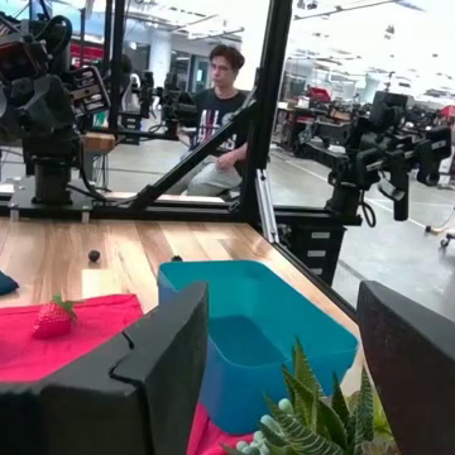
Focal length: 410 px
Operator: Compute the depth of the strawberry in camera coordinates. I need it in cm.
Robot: 39.4 centimetres
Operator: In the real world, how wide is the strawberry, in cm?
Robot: 3.3 centimetres
